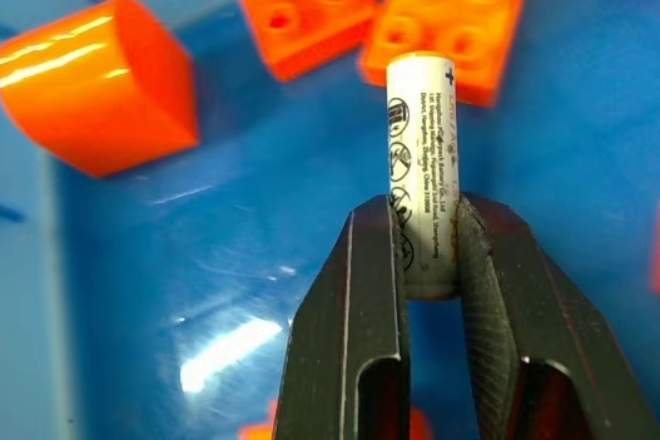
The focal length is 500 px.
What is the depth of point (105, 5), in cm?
10.9
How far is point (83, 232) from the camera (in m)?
0.123
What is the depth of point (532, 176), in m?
0.106
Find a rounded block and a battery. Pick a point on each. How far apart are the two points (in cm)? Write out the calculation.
Rounded block: at (95, 84), depth ≈ 10.6 cm
Battery: at (422, 167), depth ≈ 9.3 cm
Gap in the image plane ≈ 7.1 cm
Depth gap = 10.6 - 9.3 = 1.3 cm
Distance = sqrt(gap in the image plane^2 + depth gap^2) = sqrt(7.1^2 + 1.3^2) = 7.2 cm
